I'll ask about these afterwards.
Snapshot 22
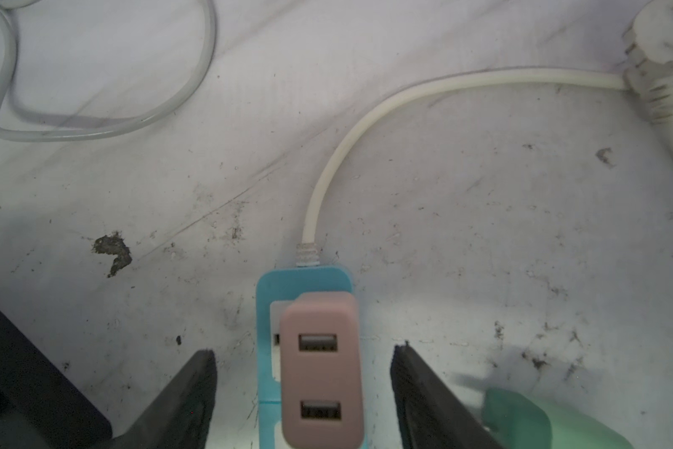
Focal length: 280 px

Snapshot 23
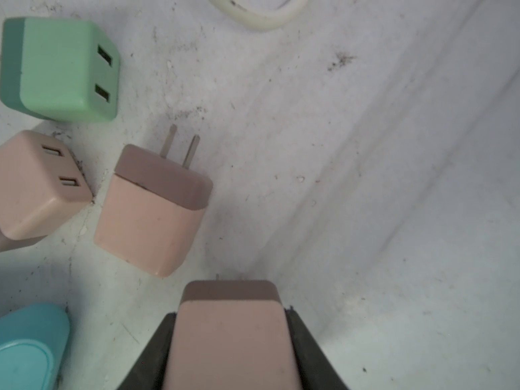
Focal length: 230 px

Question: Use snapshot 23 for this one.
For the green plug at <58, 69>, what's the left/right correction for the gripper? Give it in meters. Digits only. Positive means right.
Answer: -0.077

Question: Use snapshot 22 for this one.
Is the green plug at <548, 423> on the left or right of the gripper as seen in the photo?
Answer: right

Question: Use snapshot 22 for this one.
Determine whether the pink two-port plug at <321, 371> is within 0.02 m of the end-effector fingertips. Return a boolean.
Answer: True

